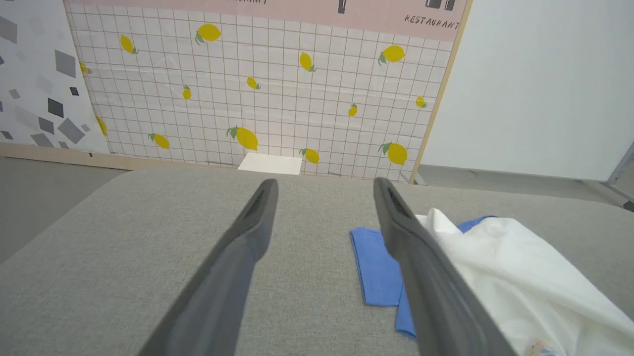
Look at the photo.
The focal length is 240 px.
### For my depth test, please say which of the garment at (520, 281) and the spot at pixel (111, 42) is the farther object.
spot at pixel (111, 42)

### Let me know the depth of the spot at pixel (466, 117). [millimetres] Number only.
1087

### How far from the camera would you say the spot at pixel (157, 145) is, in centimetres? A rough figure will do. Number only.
98

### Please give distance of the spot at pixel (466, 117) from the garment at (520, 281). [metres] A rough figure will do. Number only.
1.06

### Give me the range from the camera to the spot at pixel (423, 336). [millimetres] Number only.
72

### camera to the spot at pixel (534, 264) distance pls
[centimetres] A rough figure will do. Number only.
22

